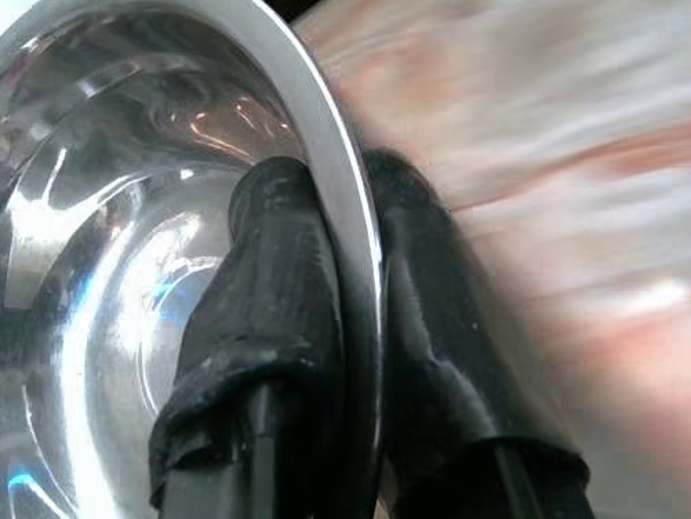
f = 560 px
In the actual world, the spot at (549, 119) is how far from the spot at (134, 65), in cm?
24.4
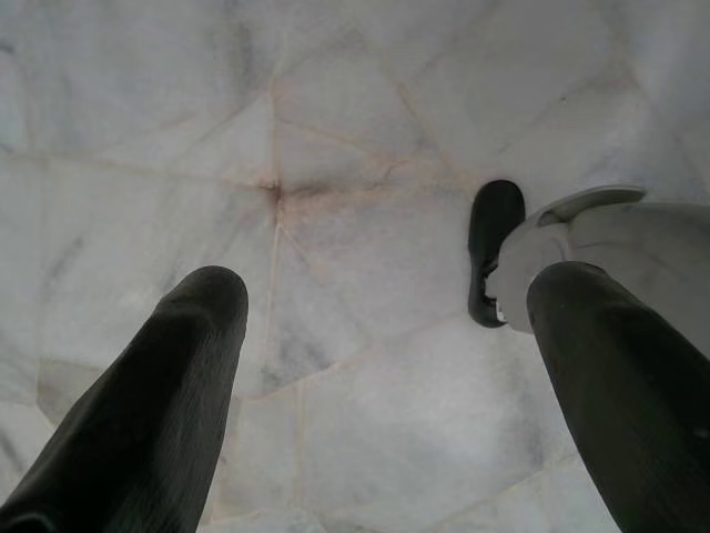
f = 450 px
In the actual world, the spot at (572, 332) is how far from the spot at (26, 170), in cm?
79.1
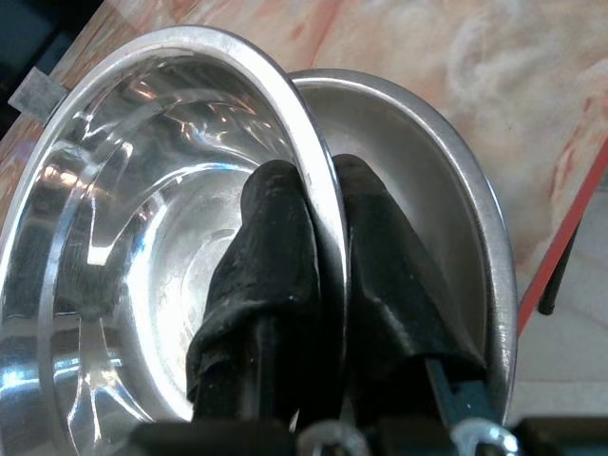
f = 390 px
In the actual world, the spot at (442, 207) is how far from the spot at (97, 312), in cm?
13.9
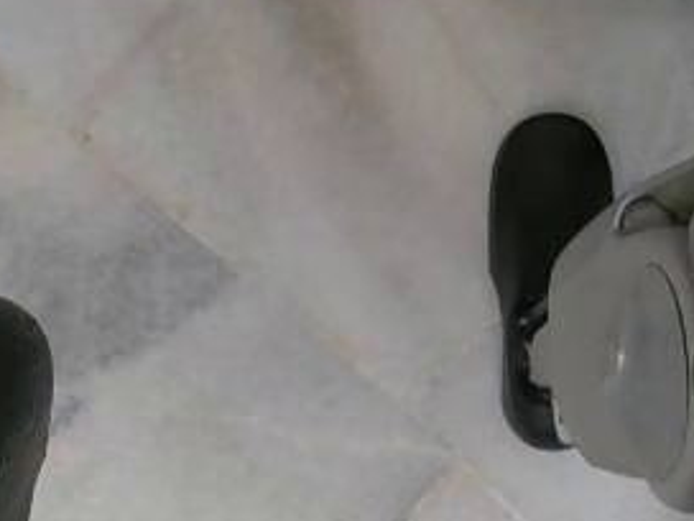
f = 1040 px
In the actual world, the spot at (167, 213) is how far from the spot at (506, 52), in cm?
22.0
